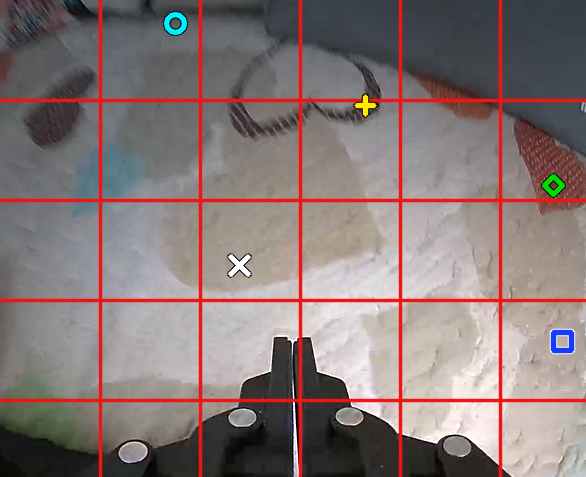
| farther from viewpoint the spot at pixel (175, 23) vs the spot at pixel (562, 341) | The spot at pixel (175, 23). |
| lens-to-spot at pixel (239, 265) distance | 172 mm. |
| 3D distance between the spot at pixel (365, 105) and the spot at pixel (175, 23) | 192 mm. |
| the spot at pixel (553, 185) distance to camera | 210 mm. |
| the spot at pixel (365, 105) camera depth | 224 mm. |
